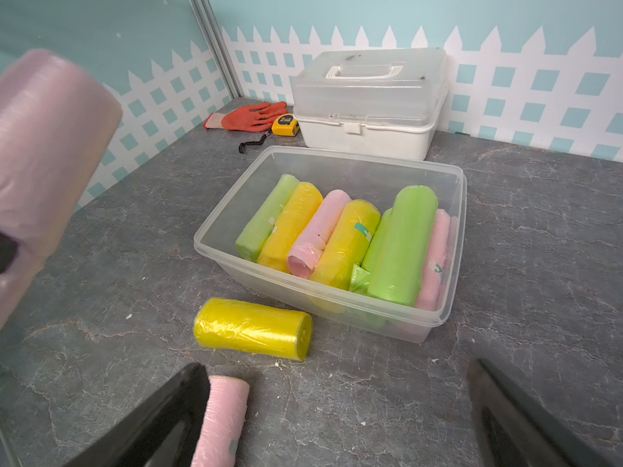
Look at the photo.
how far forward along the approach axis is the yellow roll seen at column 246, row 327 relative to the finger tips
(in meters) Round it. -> 0.16 m.
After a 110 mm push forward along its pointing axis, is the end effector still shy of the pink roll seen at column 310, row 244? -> yes
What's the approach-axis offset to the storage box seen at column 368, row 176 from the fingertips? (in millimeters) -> Roughly 328 mm ahead of the tips.
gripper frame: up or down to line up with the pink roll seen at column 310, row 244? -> To aim directly at the pink roll seen at column 310, row 244, the end effector must shift, in its own frame, down.
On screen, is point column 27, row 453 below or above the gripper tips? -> In the photo, point column 27, row 453 is below the gripper tips.
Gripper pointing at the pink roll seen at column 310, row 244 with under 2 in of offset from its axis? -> no
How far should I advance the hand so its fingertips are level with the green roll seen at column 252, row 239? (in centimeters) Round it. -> 26 cm.
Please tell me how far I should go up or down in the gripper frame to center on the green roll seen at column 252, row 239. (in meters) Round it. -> The TCP, moving up or down in the tool frame to center on the green roll seen at column 252, row 239, needs to go 0.09 m down.
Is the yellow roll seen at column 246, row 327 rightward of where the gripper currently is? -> no
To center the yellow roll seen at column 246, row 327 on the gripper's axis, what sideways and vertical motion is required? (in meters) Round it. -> You'd move 0.10 m to the left and 0.13 m down.
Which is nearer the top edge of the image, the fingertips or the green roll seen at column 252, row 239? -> The green roll seen at column 252, row 239 is closer to the top edge than the fingertips.
